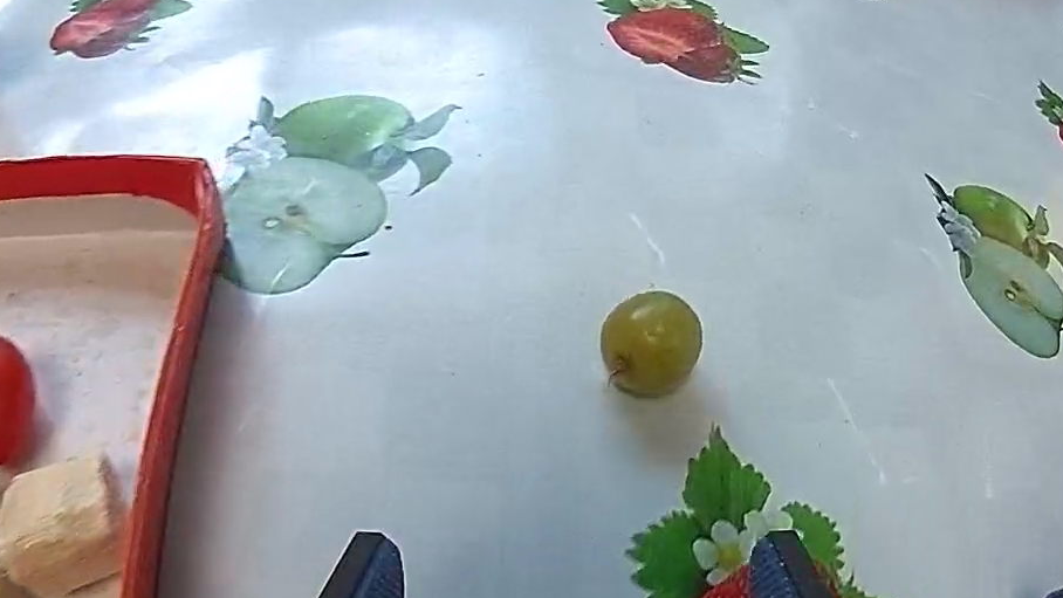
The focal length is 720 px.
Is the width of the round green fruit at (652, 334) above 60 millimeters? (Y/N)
N
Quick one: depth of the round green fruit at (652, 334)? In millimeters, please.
Around 179 millimeters
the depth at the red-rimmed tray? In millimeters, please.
Around 187 millimeters
